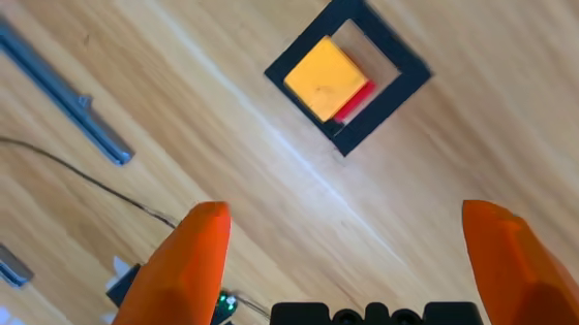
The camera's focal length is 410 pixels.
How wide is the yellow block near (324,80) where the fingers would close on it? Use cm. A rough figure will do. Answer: Approximately 4 cm.
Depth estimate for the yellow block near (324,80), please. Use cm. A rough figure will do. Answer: Somewhere near 27 cm.
